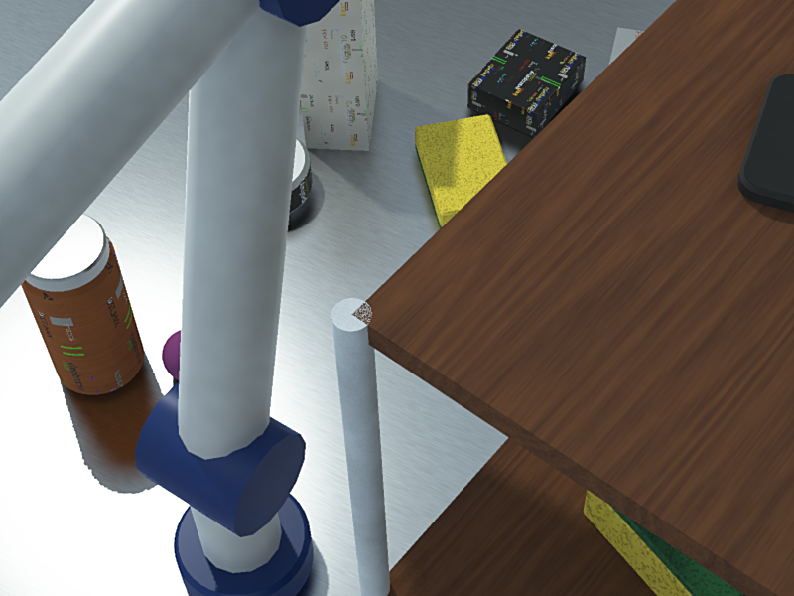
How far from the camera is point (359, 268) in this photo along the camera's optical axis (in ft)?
3.78

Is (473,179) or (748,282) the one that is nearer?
(748,282)

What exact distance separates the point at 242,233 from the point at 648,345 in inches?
11.32

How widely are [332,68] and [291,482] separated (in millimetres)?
415

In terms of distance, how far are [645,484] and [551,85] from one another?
81.1 centimetres

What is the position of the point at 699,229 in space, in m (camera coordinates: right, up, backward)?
(0.119, 0.027, -0.536)

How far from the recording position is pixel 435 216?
118.6cm

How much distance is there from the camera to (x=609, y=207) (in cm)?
54.4

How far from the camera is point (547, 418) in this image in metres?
0.48

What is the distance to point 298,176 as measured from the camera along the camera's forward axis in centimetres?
117.1

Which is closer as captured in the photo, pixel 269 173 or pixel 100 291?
pixel 269 173

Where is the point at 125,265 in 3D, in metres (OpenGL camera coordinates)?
(-0.232, 0.028, -1.160)

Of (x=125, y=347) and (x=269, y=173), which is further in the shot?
(x=125, y=347)

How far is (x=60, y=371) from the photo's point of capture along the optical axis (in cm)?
106.2

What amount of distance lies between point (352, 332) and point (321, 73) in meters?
0.68

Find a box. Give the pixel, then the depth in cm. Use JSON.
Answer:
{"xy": [526, 82], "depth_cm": 123.8}

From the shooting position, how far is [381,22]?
4.394ft

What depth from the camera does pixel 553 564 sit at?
0.71 m
